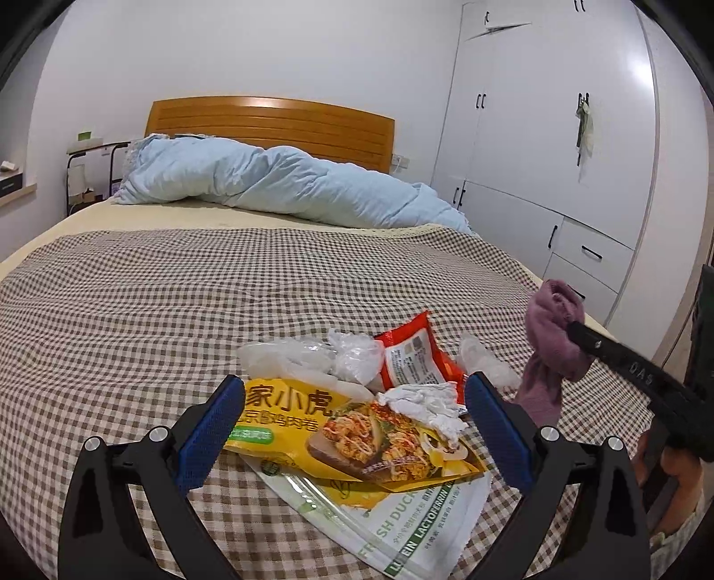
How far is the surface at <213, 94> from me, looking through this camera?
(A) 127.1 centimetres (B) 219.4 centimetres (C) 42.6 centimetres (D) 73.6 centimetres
A
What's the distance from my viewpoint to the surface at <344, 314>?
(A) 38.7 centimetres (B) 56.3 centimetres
A
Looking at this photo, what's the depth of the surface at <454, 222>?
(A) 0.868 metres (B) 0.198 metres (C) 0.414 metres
A
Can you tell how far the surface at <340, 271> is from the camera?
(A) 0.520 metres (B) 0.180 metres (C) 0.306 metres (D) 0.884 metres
A
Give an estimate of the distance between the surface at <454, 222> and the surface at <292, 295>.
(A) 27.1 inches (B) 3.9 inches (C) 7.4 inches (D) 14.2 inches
A
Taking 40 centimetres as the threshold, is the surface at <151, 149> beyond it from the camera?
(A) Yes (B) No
A
